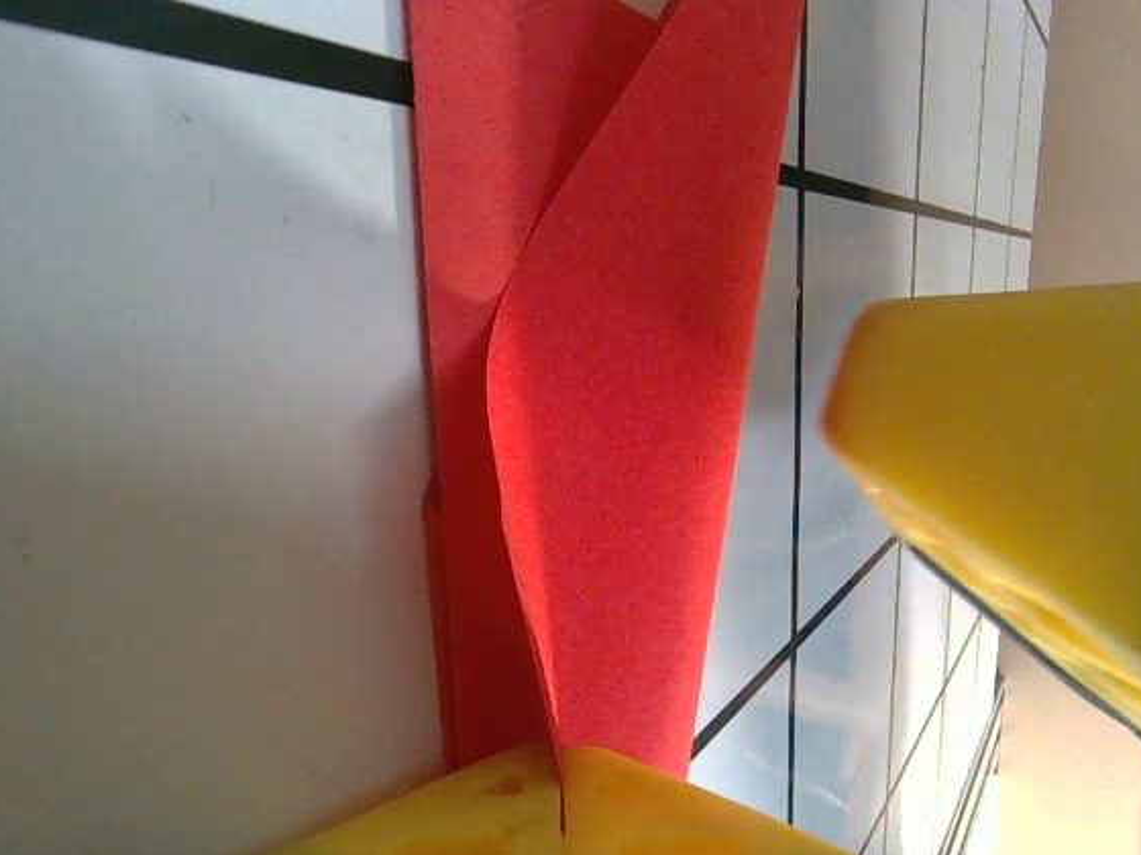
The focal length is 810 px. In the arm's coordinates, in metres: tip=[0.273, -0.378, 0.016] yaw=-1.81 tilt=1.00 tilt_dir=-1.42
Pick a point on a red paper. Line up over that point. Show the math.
Red paper: pixel (595, 127)
Spot straight below the gripper: (501, 769)
Offset right in the image: about 0.015 m
Offset up in the image: about 0.078 m
Image right, in the arm's axes = (cos(yaw), sin(yaw)) = (cos(-1.81), sin(-1.81)) = (-0.237, -0.972)
Image up, in the arm's axes = (-sin(yaw), cos(yaw)) = (0.972, -0.237)
Move = offset right * image right + offset up * image up = 0.015 * (-0.237, -0.972) + 0.078 * (0.972, -0.237) = (0.072, -0.033) m
Target = tip + move = (0.273, -0.378) + (0.072, -0.033) = (0.345, -0.411) m
Distance to move = sqrt(0.072^2 + (-0.033)^2) = 0.079 m
Lined up before the move (within 0.02 m)? 0.079 >= 0.02, so no
